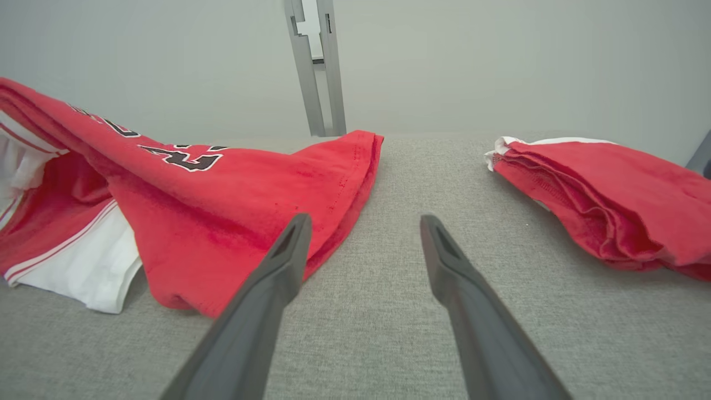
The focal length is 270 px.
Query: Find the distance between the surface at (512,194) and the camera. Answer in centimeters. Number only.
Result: 24.5
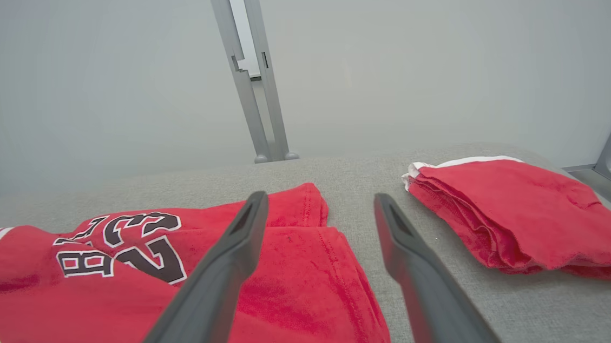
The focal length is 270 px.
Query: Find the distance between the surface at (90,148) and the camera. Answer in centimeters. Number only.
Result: 77.0
